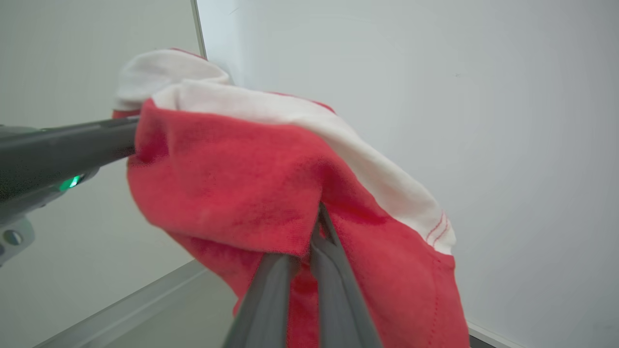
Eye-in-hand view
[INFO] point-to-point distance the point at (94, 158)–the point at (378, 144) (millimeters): 545
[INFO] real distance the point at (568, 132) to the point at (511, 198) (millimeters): 132
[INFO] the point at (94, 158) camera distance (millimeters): 95
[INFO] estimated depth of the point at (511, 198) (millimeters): 414
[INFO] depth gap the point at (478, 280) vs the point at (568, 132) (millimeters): 187
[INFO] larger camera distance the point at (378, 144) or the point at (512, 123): point at (378, 144)
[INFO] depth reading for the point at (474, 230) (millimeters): 482
